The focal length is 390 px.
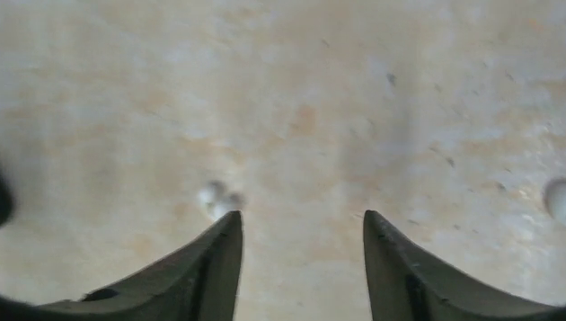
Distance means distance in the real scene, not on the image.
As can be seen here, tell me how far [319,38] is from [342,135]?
59 mm

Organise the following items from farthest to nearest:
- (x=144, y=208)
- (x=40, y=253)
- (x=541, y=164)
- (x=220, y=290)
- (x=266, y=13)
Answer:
(x=40, y=253) > (x=144, y=208) > (x=266, y=13) > (x=541, y=164) > (x=220, y=290)

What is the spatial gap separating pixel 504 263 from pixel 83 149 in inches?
11.83

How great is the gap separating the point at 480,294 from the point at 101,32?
11.64 inches

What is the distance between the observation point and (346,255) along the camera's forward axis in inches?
9.41

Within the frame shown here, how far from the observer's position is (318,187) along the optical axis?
0.788 ft

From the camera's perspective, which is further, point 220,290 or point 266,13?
point 266,13

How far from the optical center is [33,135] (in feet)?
1.07

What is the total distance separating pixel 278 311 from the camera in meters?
0.26

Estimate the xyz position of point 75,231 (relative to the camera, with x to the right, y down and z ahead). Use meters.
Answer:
(-0.165, 0.057, 0.323)

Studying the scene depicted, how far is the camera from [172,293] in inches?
2.93

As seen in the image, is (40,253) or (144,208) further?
(40,253)

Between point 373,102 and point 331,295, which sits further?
point 331,295

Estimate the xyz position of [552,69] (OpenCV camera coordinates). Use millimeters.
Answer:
(136, -46, 185)

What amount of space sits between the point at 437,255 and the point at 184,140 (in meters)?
0.18

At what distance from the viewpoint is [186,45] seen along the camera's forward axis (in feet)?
0.86

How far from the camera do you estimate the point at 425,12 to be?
20.4 centimetres

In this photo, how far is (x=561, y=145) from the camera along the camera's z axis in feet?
0.61

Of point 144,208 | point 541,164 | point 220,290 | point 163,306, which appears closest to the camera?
point 163,306

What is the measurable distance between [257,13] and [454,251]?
0.601 feet

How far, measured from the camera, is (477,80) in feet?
0.65

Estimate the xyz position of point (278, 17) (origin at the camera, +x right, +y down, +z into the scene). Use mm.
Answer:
(-2, -86, 236)

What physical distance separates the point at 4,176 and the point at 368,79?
31.6 cm
